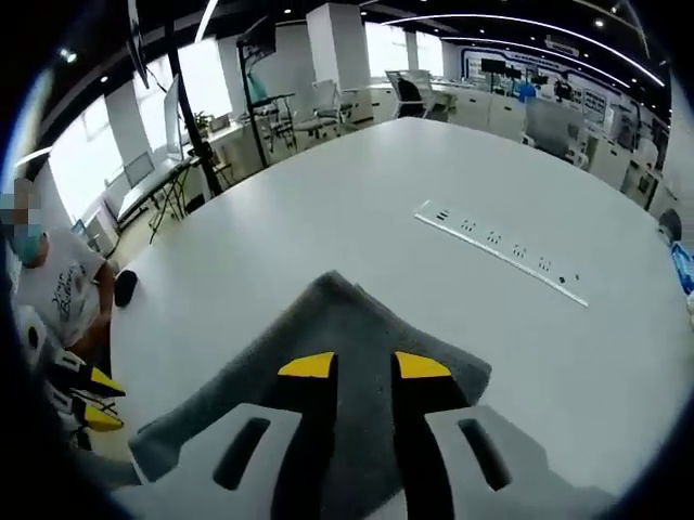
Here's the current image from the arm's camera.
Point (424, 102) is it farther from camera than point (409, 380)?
Yes
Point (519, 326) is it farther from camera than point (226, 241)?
No
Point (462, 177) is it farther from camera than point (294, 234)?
Yes
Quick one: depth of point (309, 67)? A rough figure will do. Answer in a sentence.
Its depth is about 3349 mm.
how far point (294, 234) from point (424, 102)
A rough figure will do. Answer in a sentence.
I get 2363 mm.
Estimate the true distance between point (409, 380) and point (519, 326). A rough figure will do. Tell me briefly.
Roughly 180 mm in a straight line.
